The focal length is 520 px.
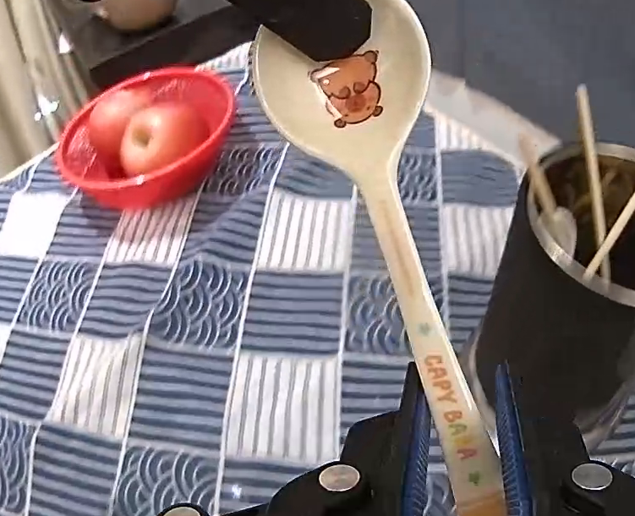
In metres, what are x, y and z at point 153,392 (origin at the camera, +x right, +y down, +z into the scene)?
(-0.120, 0.093, 0.349)

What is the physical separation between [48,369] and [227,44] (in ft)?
1.455

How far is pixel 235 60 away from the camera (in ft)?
1.983

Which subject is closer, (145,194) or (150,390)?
(150,390)

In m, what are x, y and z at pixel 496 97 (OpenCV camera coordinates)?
(0.186, -0.173, 0.514)

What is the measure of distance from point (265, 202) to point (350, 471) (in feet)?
1.228

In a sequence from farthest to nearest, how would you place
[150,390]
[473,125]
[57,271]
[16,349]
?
1. [473,125]
2. [57,271]
3. [16,349]
4. [150,390]

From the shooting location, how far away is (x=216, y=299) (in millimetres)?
396

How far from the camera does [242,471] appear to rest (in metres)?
0.308

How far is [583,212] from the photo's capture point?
246mm

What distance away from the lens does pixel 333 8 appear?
4.19 inches

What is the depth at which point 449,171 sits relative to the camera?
46.1 centimetres

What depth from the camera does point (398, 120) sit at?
4.96 inches

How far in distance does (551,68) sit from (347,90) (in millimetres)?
397

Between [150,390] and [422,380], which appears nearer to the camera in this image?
[422,380]

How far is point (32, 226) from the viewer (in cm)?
46.8

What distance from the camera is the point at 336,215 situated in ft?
1.439

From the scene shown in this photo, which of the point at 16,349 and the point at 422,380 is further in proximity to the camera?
the point at 16,349

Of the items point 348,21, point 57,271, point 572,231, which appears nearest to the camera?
point 348,21

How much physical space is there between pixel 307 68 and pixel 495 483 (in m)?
0.105

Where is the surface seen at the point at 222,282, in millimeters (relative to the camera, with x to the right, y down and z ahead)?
(-75, 19, 405)

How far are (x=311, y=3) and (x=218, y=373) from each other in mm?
293

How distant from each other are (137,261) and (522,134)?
393mm
